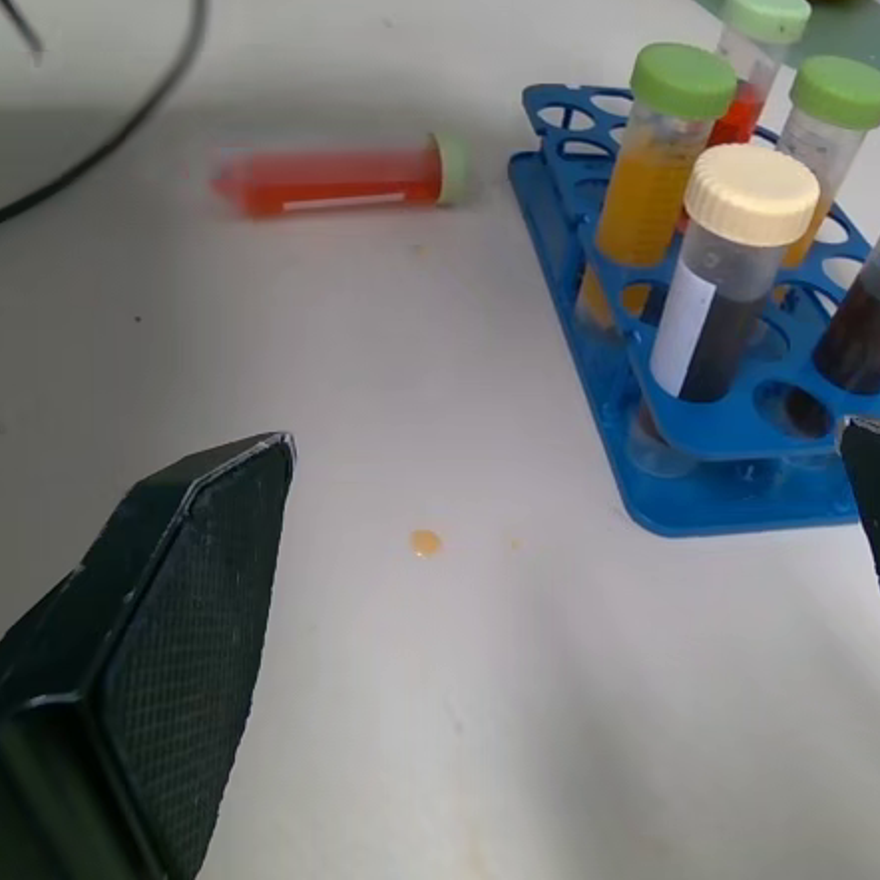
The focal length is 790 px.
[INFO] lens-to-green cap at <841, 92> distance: 0.264 m
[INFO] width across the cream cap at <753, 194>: 0.032 m
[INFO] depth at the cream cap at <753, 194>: 0.201 m
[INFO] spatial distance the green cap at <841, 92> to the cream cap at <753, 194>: 0.095 m
